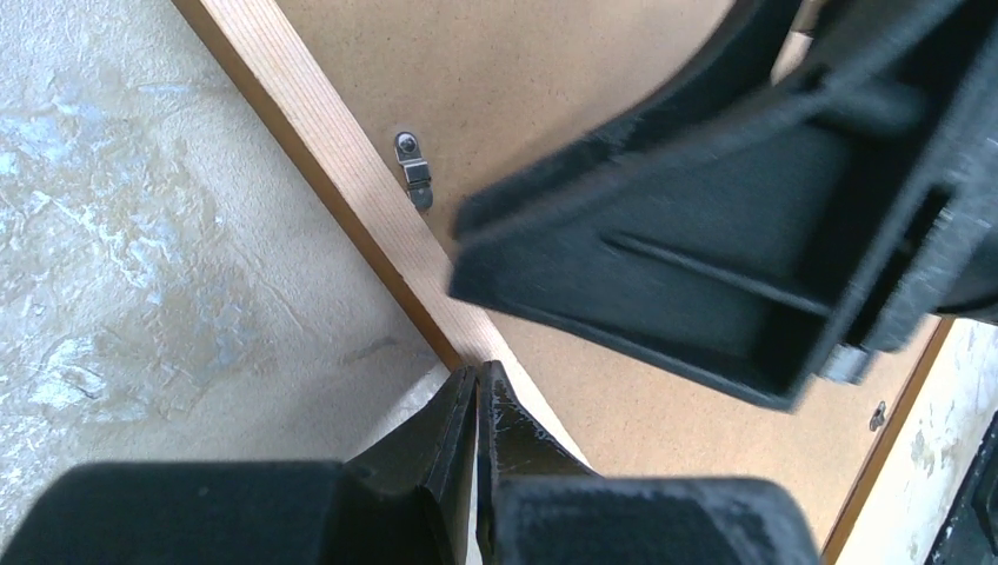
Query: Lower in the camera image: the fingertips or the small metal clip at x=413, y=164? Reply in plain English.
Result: The fingertips are lower in the camera image.
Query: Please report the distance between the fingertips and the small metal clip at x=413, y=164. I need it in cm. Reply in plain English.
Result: 6.4 cm.
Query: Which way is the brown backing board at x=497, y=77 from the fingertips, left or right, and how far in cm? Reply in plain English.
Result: Around 0.5 cm to the right.
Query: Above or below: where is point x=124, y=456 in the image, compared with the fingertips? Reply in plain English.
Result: Point x=124, y=456 appears below the fingertips in the image.
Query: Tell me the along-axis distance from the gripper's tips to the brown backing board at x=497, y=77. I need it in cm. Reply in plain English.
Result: 7.9 cm forward.
